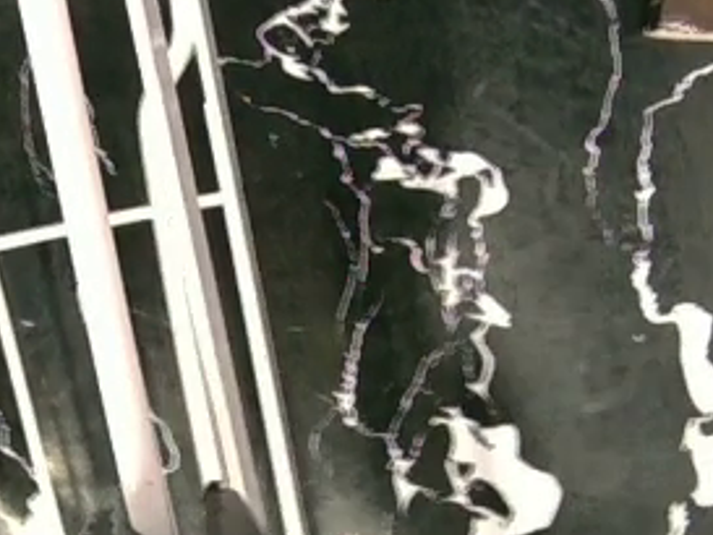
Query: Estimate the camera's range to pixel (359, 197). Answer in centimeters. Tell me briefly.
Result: Somewhere near 25.5cm.
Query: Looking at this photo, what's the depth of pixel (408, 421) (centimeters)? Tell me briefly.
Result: 26.5cm, roughly.
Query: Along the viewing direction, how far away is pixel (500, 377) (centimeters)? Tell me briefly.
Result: Estimated at 26.3cm.
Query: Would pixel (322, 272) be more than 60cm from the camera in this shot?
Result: No
